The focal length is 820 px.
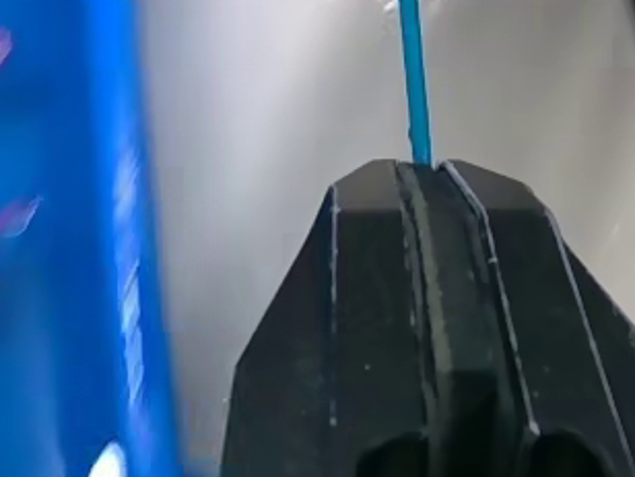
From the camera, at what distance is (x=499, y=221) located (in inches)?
2.72

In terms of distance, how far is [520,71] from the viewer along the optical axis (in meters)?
0.265

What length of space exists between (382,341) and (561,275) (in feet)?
0.053

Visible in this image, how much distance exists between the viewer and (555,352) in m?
0.060

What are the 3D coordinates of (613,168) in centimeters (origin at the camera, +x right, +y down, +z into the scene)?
(9.5, -2.3, 25.1)

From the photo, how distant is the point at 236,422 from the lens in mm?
59

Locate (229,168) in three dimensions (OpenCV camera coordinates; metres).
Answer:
(-0.026, -0.021, 0.241)

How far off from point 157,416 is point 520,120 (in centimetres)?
16.7

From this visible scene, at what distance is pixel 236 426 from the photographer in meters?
0.059

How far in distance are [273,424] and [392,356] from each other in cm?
1.0

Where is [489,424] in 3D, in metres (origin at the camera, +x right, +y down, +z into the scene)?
(0.013, 0.014, 0.060)

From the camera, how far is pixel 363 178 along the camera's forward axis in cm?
7.8

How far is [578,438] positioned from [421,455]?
0.011 metres

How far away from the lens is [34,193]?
0.226 meters

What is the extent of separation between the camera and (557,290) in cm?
6.4

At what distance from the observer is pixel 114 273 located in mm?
144
